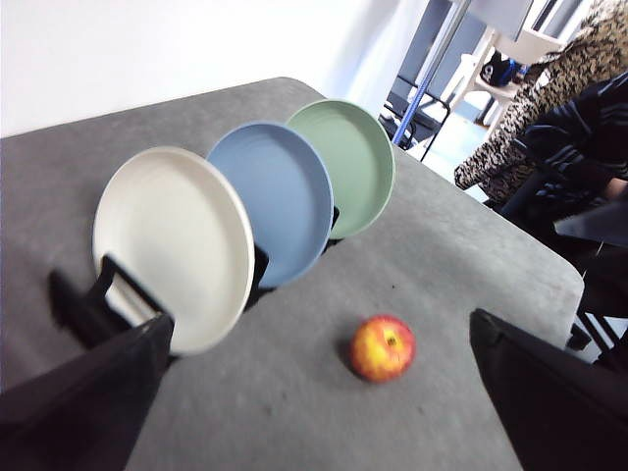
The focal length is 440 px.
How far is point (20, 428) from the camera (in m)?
0.07
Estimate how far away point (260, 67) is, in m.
1.01
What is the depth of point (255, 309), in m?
0.56
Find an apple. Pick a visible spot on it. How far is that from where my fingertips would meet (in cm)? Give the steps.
Where the fingertips would meet: at (320, 326), depth ≈ 13.3 cm
Apple: at (383, 347), depth ≈ 50.2 cm
Ahead = object depth - fingertip depth = 50.2 - 13.3 = 36.9 cm
Right of the fingertips ≈ 7.0 cm
Down from the fingertips ≈ 9.9 cm
Distance = √(ahead² + right² + down²) = √(36.9² + 7.0² + 9.9²) = 38.8 cm
